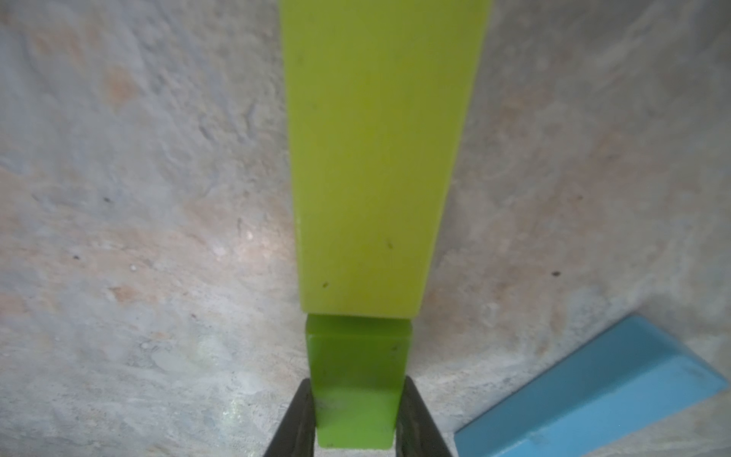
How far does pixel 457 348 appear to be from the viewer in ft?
0.304

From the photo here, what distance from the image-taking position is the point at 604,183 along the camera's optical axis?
0.205 feet

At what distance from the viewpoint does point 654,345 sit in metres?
0.075

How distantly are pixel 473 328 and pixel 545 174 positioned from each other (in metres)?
0.050

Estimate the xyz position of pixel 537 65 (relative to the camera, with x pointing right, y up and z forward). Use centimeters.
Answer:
(3.7, 3.3, 5.1)

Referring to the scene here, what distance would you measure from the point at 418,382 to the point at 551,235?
0.070 meters

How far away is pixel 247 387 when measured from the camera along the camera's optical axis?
0.109 meters

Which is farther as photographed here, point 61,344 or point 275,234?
point 61,344

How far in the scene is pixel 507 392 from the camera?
105 millimetres

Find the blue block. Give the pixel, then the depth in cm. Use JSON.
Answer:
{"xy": [593, 396], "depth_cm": 8.3}

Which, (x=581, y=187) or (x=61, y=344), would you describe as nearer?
(x=581, y=187)

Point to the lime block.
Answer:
(372, 158)

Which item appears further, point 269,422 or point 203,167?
point 269,422

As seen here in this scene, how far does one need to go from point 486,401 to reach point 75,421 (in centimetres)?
19.9

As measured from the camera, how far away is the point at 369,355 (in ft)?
0.228

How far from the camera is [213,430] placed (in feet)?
0.421

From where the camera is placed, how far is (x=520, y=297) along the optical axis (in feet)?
0.264

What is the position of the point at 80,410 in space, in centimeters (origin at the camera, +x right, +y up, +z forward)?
(-13.2, -7.5, 12.3)

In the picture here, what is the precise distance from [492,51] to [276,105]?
4.5 cm
